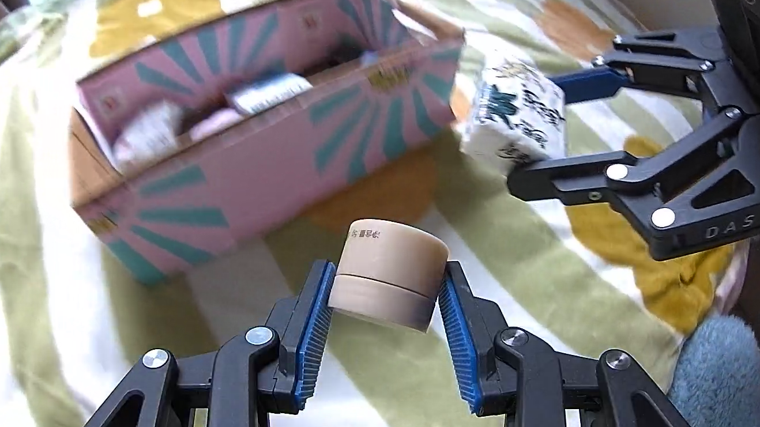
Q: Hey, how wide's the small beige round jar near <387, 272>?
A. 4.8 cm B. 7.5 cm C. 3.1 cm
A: C. 3.1 cm
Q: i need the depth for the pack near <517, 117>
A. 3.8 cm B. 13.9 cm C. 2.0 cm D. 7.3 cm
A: B. 13.9 cm
